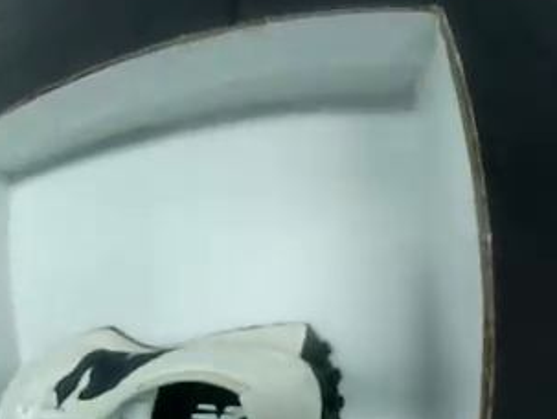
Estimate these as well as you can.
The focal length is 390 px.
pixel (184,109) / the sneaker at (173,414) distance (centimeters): 20.4
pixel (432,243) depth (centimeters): 24.2
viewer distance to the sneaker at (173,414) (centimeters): 20.9
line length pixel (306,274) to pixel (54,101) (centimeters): 20.6
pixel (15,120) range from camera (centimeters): 22.5
